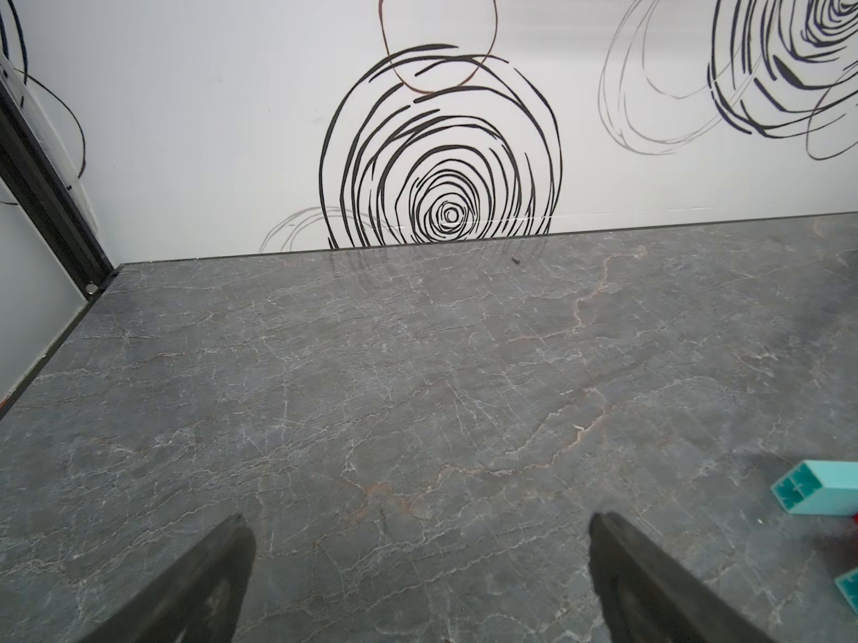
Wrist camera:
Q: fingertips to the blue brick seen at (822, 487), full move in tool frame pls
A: 22.5 cm to the right; 8.0 cm down; 7.8 cm forward
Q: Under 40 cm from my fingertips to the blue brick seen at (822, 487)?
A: yes
